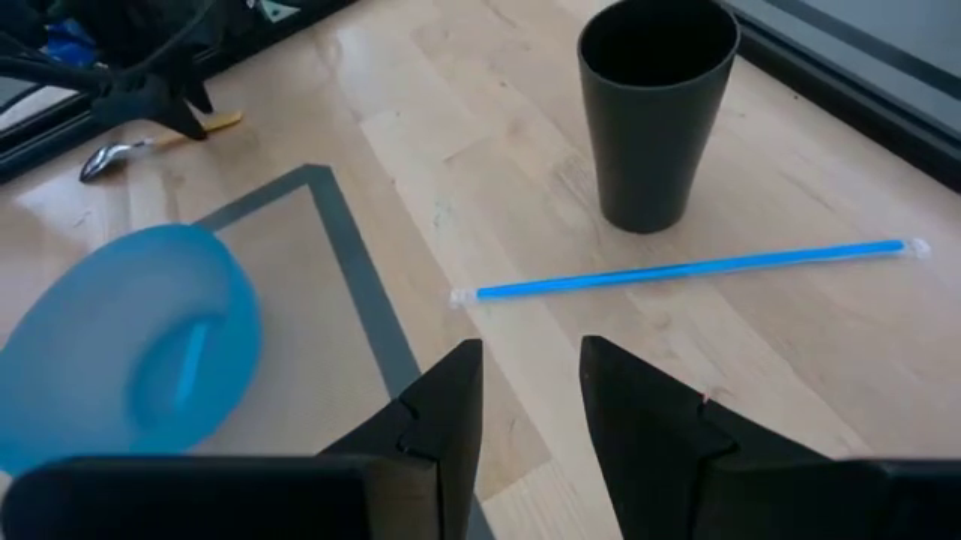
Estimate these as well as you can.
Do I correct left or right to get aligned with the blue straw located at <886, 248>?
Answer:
right
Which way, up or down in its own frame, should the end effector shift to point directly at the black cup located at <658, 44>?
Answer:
up
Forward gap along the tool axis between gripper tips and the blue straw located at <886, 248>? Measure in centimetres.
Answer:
~17.7 centimetres
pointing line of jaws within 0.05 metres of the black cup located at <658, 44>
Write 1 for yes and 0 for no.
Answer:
0
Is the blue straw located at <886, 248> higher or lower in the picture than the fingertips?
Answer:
higher
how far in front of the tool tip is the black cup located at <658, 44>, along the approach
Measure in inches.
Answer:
~8.1 inches
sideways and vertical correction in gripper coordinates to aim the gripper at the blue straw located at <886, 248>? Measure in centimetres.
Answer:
right 22.9 centimetres / down 3.1 centimetres
